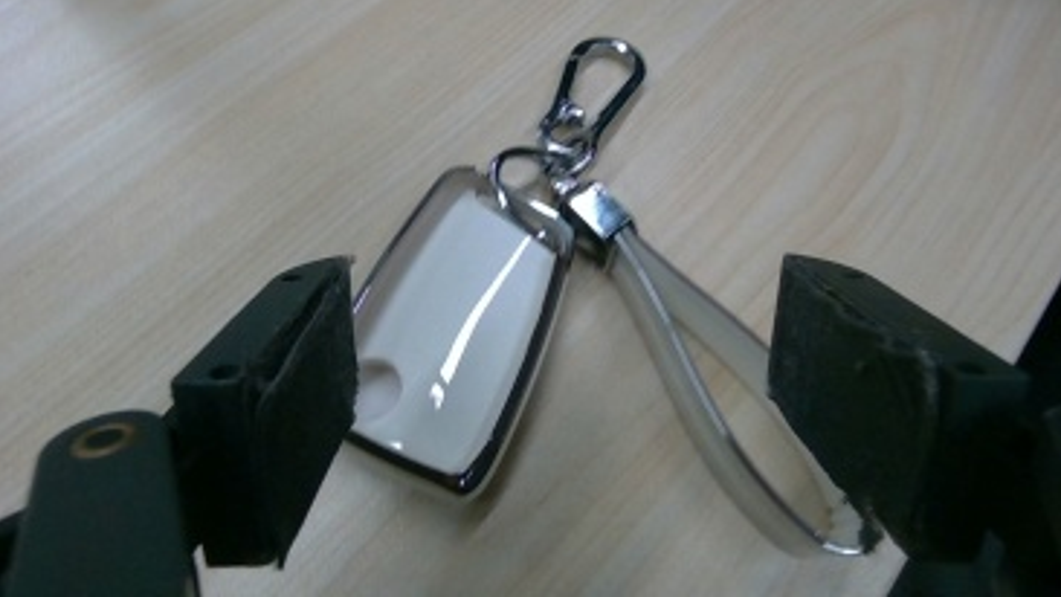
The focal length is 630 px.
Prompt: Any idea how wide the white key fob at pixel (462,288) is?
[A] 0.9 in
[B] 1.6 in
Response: B

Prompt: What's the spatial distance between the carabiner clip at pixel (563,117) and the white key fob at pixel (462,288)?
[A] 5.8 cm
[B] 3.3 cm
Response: A

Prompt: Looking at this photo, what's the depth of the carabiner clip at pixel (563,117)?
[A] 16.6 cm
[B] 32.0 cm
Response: A

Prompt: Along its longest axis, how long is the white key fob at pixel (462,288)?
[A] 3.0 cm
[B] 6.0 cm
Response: B

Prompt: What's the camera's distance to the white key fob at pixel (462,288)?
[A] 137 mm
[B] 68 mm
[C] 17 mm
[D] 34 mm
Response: A

